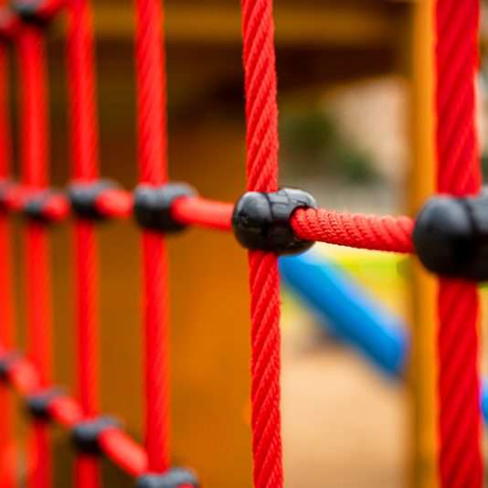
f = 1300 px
0.6 inches of clearance, enough for the black rope connector located at (270,220)?
=> no
1.5 inches of clearance, enough for the horizontal red rope located at (355,229)?
=> yes
Between the horizontal red rope located at (355,229) and the black rope connector located at (270,220), how far is it, in inches? No need to be exact. Leave out the unit.
=> 2
How far does the horizontal red rope located at (355,229) lie from the point of view of this shot, in inches? No need to be exact. Leave out the unit.
=> 24
